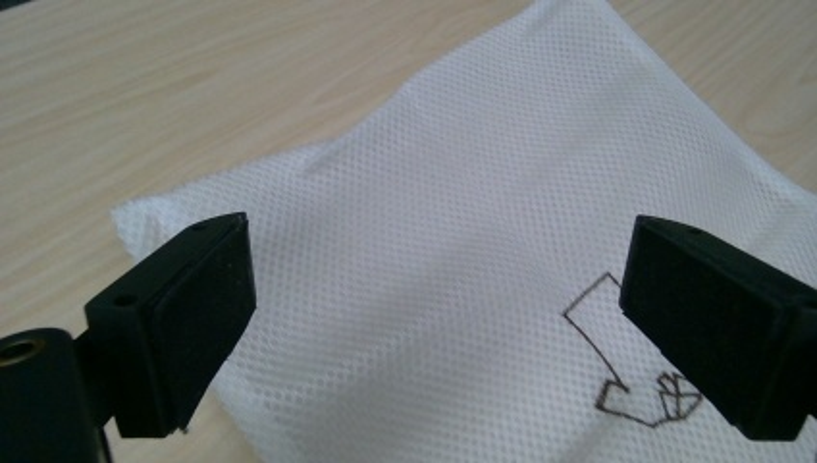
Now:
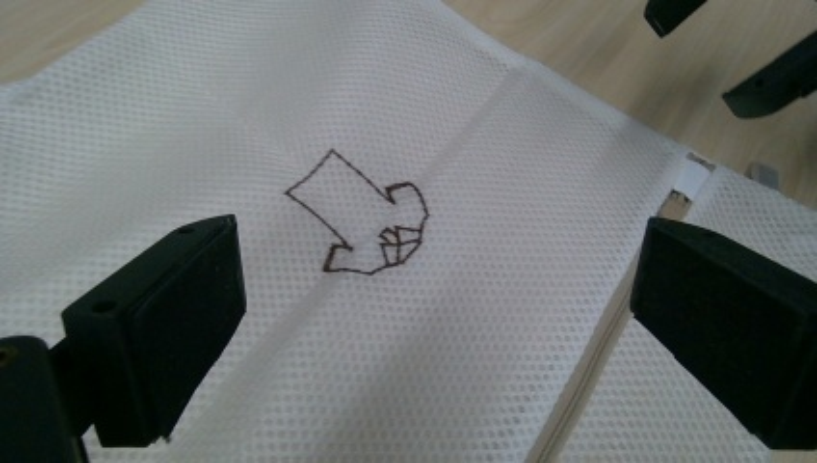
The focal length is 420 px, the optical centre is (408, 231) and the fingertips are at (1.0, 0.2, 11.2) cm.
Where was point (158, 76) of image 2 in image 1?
[431, 164]
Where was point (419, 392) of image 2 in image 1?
out of view
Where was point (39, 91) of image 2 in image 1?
[329, 162]
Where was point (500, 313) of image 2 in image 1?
out of view
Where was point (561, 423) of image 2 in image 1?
out of view
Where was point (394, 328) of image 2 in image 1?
out of view
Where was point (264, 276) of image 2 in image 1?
[538, 403]
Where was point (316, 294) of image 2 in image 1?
[592, 435]
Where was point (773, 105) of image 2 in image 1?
out of view
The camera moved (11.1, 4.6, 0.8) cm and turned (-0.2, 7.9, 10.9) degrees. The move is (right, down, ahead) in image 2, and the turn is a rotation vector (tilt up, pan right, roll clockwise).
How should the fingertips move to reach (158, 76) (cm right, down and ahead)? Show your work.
Match in image 1: (431, 164)
Lens distortion: small
Corrected for the turn = (431, 164) rotated by (0.2, -7.9, -10.9) degrees = (360, 165)
Parallax in x = 360 − 158 = 202 px
Pixels from centre = 360 − 408 = -48 px
Depth = (focal length × move right − pixels from centre × move ahead) ÷ parallax = (420 × 11.1 − (-48) × 0.8) ÷ 202 = (4662 − (-38.4)) ÷ 202 = 4700.4 ÷ 202 = 23.3 cm
Right of the camera ≈ -14.0 cm
Down from the camera ≈ -8.7 cm
Offset = (right, down, depth) − fingertips = (-14.0, -8.7, 23.3) − (1.0, 0.2, 11.2) = (-15.0, -8.9, 12.1) cm
Would closing now pinch that exact spot? no
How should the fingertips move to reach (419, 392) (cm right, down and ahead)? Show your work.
Match in image 1: out of view, so can't triangulate
Estimated depth ≈ 17.1 cm
Right of the camera = (x − centre x) × depth ÷ focal length = (419 − 408) × 17.1 ÷ 420 = 0.4 cm
Down from the camera = (y − centre y) × depth ÷ focal length = (392 − 231) × 17.1 ÷ 420 = 6.6 cm
Offset = (right, down, depth) − fingertips = (0.4, 6.6, 17.1) − (1.0, 0.2, 11.2) = (-0.6, 6.4, 5.9) cm
Would closing now pinch that exact spot? no
